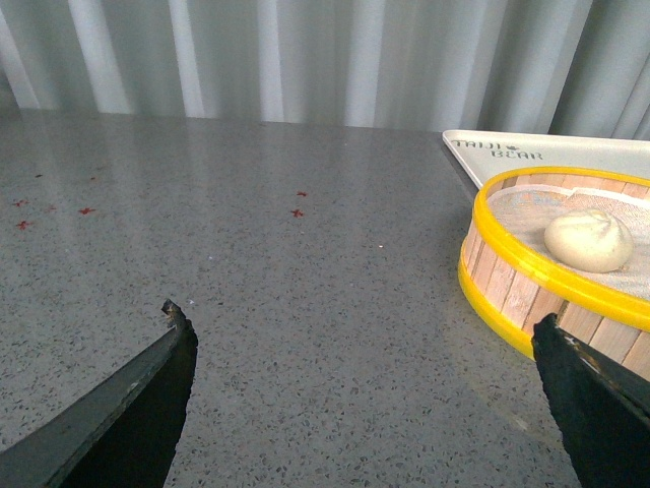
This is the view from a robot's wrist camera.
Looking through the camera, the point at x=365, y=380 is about 238 millimetres away.
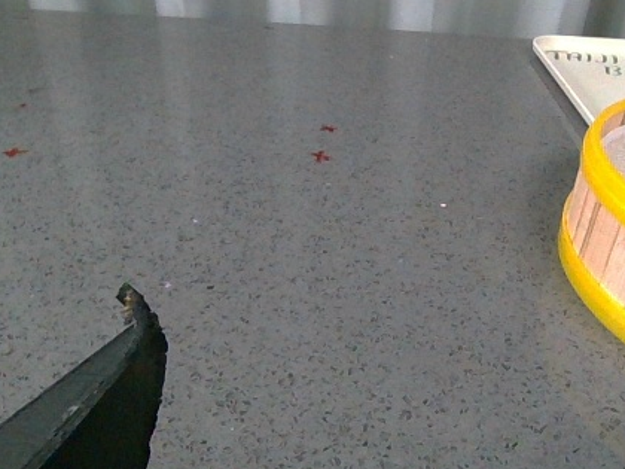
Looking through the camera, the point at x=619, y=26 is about 672 millimetres away.
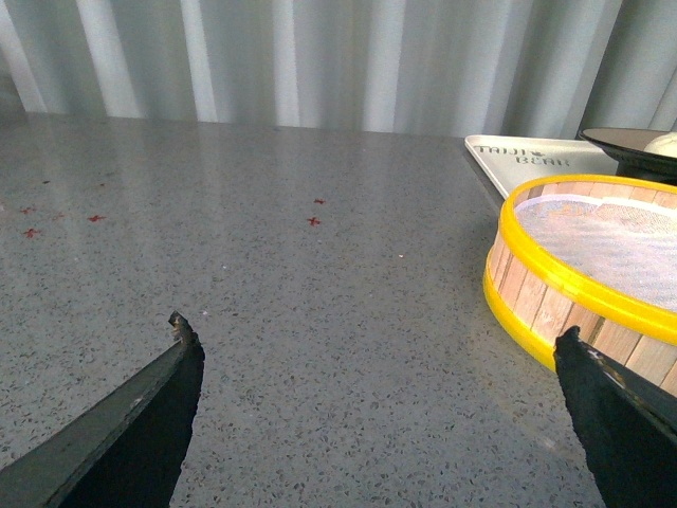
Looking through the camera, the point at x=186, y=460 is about 200 millimetres away.
